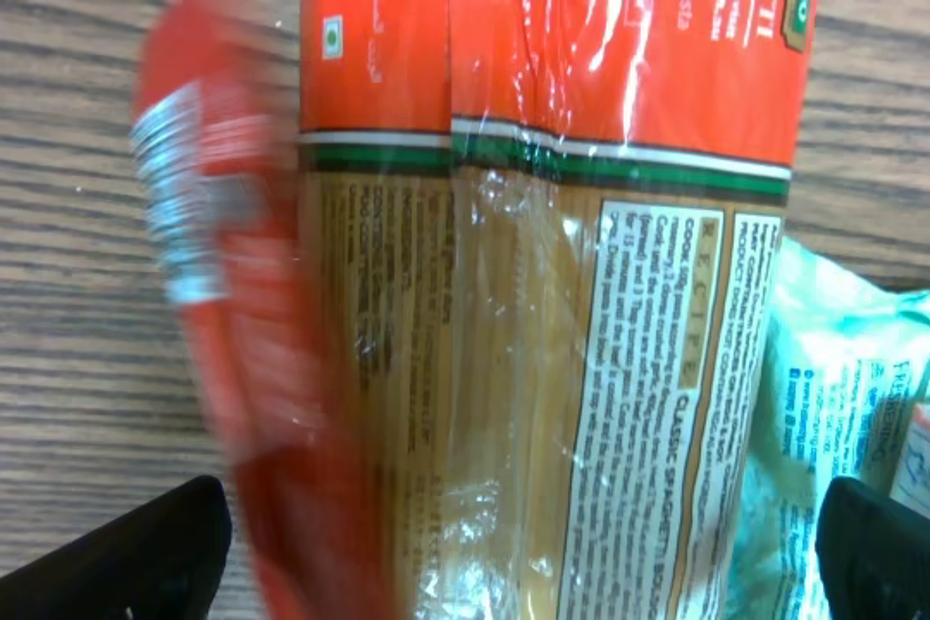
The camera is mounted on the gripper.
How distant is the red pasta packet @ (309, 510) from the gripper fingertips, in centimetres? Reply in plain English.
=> The Euclidean distance from the gripper fingertips to the red pasta packet @ (309, 510) is 3.2 cm.
